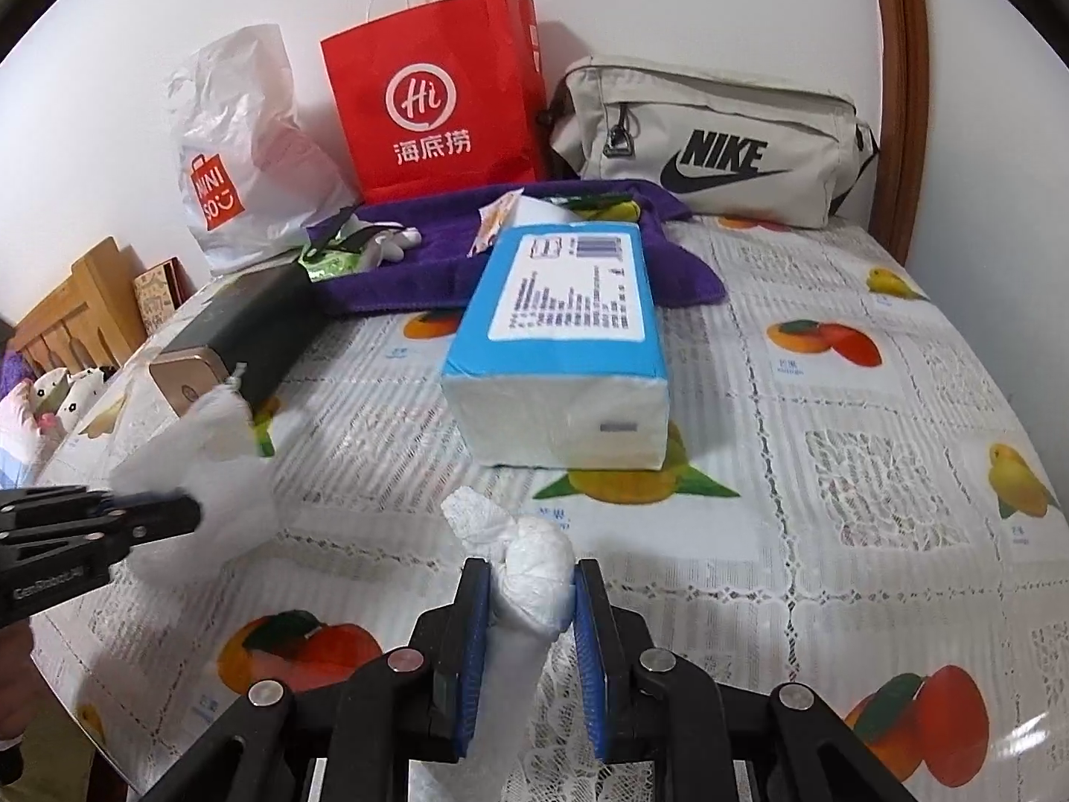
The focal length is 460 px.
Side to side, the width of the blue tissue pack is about 8.7 centimetres.
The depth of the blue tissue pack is 17.9 centimetres.
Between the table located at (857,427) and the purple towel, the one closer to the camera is the table.
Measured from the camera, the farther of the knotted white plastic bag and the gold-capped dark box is the gold-capped dark box.
